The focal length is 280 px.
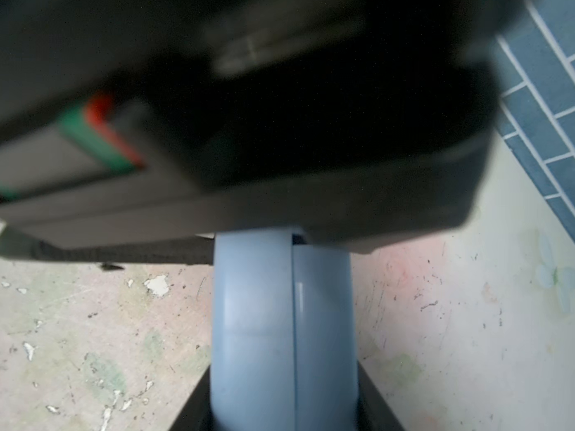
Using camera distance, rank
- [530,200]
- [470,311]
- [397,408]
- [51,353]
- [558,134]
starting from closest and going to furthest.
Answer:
[51,353] < [397,408] < [470,311] < [558,134] < [530,200]

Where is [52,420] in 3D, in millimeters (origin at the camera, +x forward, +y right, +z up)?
(169, -147, -119)

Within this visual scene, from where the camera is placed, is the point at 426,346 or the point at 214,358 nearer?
the point at 214,358

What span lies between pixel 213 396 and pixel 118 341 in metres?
0.157

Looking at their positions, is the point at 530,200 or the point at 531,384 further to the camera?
the point at 530,200

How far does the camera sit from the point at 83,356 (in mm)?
181

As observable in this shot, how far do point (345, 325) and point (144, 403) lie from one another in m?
0.187

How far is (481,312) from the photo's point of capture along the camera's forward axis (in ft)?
1.161

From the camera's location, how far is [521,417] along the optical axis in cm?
35.0

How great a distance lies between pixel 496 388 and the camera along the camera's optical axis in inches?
13.39

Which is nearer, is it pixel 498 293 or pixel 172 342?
pixel 172 342

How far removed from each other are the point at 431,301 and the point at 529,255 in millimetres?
214

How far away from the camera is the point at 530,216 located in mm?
440

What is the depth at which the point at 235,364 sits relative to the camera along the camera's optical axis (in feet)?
0.236

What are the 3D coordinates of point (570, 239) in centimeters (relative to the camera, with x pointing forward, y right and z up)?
(47.8, 46.6, -3.7)

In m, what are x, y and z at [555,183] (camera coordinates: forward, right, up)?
(0.447, 0.414, 0.046)

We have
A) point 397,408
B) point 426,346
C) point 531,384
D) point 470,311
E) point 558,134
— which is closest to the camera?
point 397,408

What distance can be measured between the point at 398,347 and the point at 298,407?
258 mm

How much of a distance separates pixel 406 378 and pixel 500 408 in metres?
0.149

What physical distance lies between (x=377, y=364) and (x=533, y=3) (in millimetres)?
439

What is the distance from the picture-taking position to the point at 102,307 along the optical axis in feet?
0.622

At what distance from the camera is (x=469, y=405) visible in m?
0.317

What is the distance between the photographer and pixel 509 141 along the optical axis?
0.451 meters
